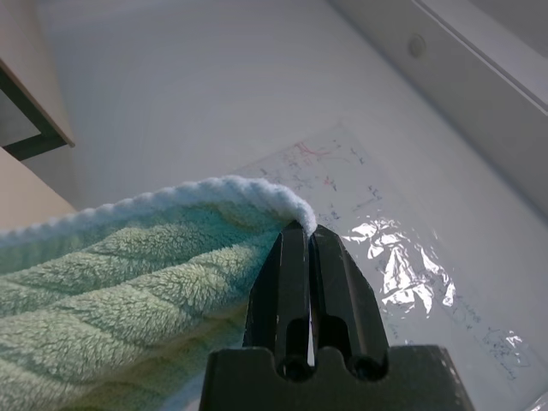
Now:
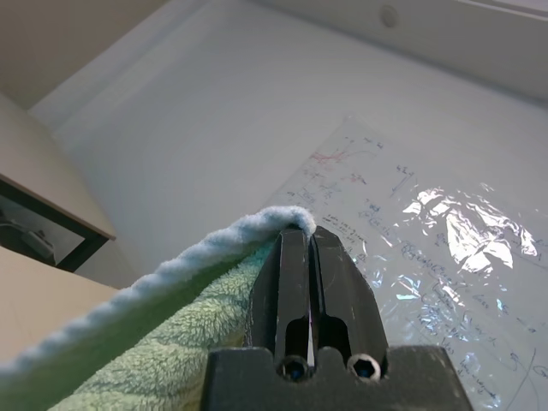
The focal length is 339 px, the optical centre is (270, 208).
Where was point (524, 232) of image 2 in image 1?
[451, 285]
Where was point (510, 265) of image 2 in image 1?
[428, 309]
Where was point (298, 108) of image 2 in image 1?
[301, 94]
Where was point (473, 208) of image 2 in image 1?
[419, 249]
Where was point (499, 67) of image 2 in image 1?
[489, 135]
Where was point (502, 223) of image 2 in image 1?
[436, 271]
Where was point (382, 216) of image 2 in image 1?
[339, 225]
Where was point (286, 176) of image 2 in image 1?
[265, 154]
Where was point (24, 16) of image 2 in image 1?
out of view
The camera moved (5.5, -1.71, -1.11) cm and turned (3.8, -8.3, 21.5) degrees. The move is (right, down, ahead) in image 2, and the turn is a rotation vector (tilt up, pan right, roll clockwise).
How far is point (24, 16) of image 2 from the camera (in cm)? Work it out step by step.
Same point in image 1: out of view, so can't triangulate
Depth: about 190.4 cm
